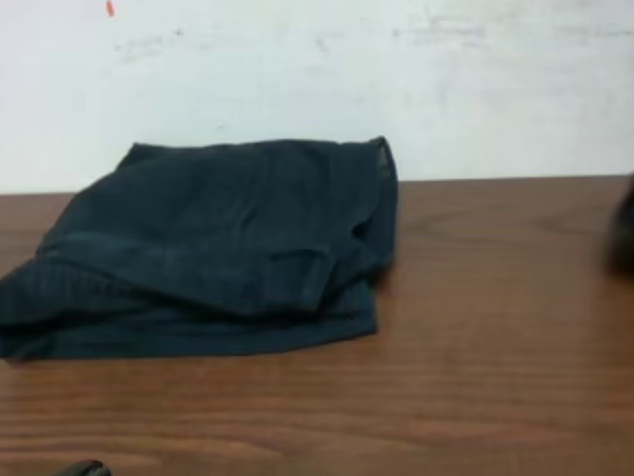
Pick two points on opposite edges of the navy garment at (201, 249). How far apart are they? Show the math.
Real size ≈ 23.7 cm
Opposite edges: (37, 254), (394, 244)
Size in the image = √((394 - 37)² + (254 - 244)²) = 357 px
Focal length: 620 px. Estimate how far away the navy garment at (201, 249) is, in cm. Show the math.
Distance = focal length · real size / size in the image = 620 · 23.7 / 357 = 41.2 cm
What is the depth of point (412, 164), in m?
0.603
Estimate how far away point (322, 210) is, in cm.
47.8
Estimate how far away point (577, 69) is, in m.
0.570
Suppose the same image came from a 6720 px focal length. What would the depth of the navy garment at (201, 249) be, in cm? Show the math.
Distance = focal length · real size / size in the image = 6720 · 23.7 / 357 = 446.1 cm
